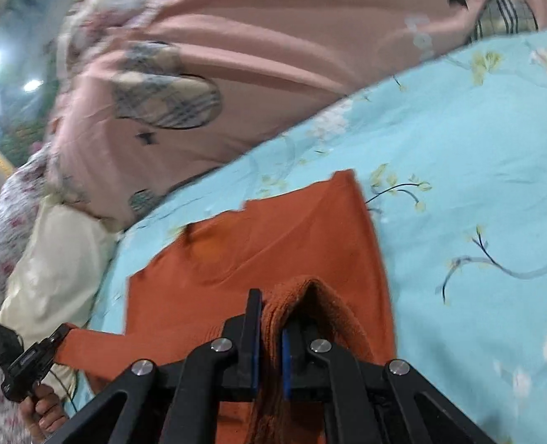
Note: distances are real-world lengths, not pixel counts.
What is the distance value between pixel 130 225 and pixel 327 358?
0.729 meters

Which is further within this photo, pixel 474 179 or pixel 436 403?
pixel 474 179

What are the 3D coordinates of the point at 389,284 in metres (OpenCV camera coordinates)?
(0.088, 0.047, 0.176)

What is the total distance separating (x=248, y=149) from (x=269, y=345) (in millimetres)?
371

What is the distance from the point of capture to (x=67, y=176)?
1.745ft

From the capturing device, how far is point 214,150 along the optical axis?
42.7 cm

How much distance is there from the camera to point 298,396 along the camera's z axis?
0.209 ft

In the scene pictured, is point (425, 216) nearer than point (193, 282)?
Yes

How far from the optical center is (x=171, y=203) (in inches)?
20.07

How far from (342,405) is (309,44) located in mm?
361

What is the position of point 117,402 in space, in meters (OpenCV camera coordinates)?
(-0.043, 0.050, 0.048)

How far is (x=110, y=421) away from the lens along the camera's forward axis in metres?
0.043

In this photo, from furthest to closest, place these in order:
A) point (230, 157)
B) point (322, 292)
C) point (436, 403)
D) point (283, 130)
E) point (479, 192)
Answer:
point (230, 157), point (283, 130), point (479, 192), point (322, 292), point (436, 403)

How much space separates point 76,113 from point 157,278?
0.389m

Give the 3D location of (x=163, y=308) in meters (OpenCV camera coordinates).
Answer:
(-0.168, 0.132, 0.349)

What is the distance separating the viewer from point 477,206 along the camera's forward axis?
14.9 centimetres

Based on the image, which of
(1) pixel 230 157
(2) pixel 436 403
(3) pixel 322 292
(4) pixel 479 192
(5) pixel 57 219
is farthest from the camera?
(5) pixel 57 219

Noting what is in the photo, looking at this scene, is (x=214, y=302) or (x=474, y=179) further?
(x=214, y=302)

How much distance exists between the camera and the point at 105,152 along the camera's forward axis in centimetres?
44.2

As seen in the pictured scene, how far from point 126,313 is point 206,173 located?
1.025ft

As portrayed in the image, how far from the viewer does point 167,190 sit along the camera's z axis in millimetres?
522

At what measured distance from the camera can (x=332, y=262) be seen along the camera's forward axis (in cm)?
20.6

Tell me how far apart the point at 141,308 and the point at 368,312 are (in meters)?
0.383
